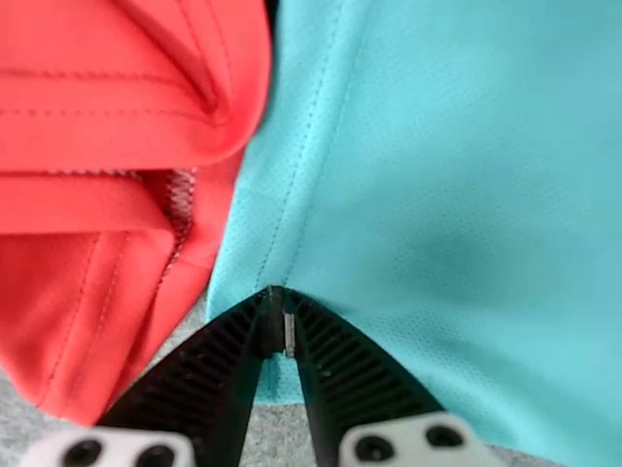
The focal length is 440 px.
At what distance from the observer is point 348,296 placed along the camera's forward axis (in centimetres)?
12.3

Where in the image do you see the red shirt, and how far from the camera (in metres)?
(97, 117), 0.083 metres

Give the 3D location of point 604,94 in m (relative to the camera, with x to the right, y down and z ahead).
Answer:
(0.067, -0.029, 0.097)

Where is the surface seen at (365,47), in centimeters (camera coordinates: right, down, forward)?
(1.4, -3.8, 9.3)

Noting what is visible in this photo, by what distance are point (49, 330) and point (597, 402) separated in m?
0.153

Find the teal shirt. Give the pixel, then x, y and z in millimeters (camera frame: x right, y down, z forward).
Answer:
(447, 195), at (37, -8, 110)

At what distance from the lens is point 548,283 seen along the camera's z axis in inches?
4.61

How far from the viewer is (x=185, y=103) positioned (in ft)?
0.286

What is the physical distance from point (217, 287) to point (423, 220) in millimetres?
56

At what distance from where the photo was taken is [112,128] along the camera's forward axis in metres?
0.083

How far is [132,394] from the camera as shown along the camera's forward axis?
0.086 m

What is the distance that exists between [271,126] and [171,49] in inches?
0.98

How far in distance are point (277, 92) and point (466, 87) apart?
1.65 inches

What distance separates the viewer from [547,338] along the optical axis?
0.405 feet

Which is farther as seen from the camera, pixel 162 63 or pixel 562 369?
pixel 562 369

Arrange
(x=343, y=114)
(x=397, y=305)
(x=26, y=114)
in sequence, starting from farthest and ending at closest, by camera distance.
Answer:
(x=397, y=305), (x=343, y=114), (x=26, y=114)

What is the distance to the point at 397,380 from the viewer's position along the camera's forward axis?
0.290 feet

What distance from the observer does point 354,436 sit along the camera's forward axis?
74 millimetres

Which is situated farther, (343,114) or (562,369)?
(562,369)
